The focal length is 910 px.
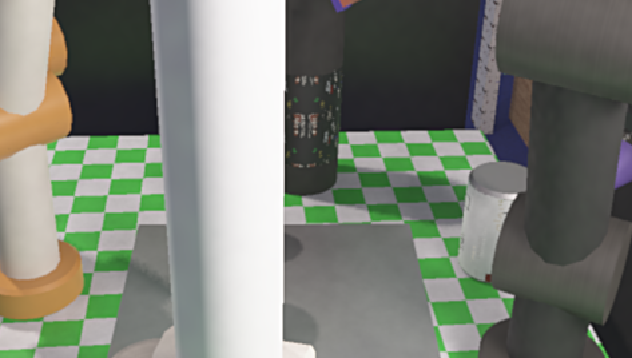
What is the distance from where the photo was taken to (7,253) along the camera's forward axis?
86.4 centimetres

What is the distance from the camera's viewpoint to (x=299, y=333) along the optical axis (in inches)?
34.27

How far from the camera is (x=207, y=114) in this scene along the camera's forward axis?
15.92 inches

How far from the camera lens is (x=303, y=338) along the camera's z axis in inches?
34.02

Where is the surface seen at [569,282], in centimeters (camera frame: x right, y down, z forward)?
(19.9, 8.1, 70.7)

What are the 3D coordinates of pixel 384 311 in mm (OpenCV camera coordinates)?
(67, 131, 900)

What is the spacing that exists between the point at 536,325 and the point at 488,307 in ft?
0.519

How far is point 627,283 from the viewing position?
1.240m

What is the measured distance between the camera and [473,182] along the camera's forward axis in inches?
35.82

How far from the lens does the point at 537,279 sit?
0.720m

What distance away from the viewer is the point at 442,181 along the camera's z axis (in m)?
1.124

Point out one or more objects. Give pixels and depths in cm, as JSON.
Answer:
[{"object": "bottle", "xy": [310, 67], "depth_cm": 99.9}]

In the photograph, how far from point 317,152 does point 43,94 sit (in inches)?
13.93
